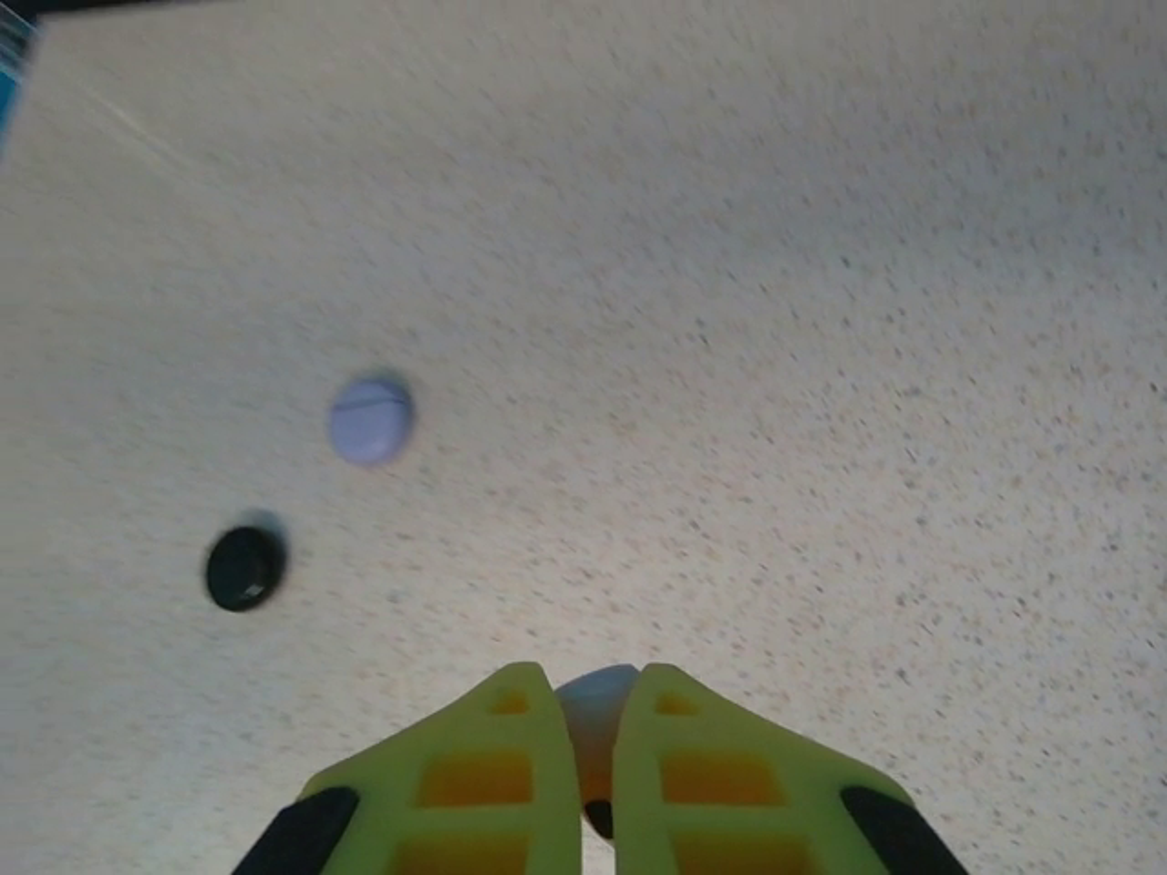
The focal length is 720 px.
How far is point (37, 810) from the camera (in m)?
0.42
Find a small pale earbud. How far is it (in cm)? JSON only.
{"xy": [597, 699], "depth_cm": 8.3}
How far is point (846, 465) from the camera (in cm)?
33.6
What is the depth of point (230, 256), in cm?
48.2
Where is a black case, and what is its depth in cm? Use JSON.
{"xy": [245, 567], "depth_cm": 39.7}
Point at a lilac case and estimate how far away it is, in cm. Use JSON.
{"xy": [372, 420], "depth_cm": 39.4}
